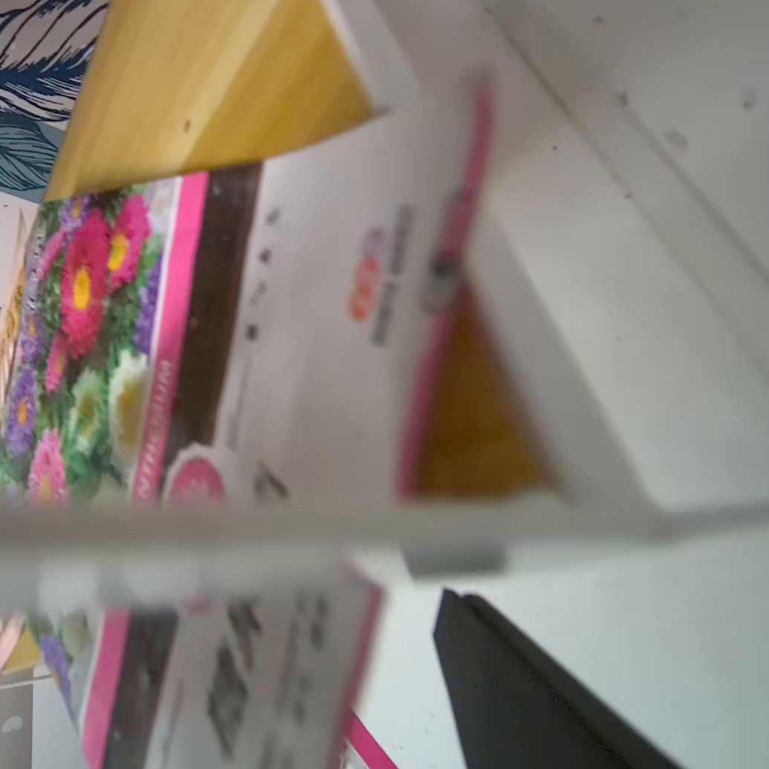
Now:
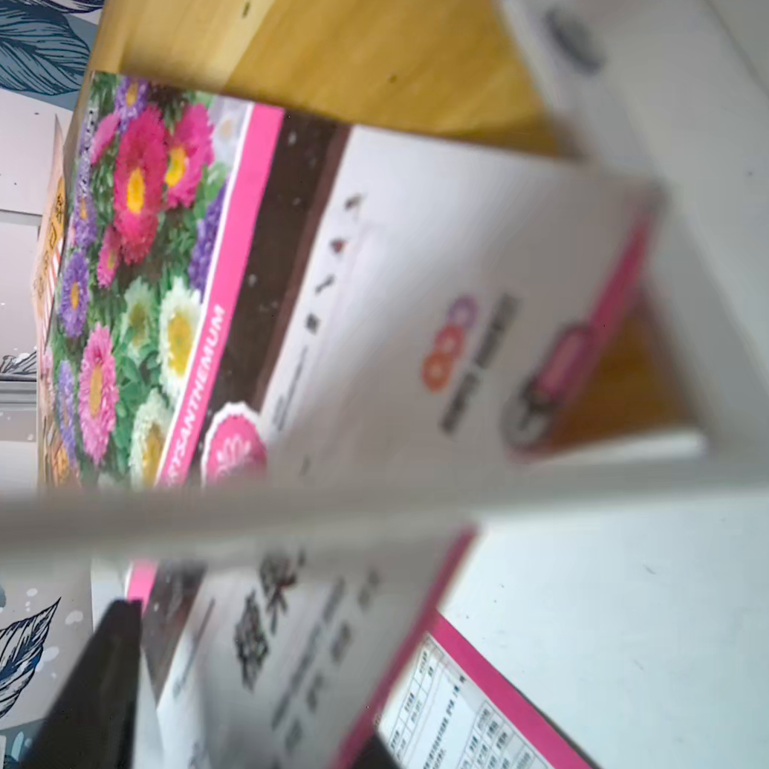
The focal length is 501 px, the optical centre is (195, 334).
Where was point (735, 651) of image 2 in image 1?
out of view
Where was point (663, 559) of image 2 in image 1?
hidden
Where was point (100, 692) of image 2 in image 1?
on the gripper
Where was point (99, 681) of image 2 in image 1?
on the gripper
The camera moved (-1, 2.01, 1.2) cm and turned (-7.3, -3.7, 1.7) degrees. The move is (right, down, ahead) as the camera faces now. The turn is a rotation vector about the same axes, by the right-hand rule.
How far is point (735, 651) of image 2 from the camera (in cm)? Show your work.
In image 1: out of view, so can't triangulate
Depth by eye ≈ 14.6 cm
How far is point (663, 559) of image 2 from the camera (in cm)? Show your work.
In image 1: hidden, so can't triangulate
Depth by eye ≈ 16.2 cm
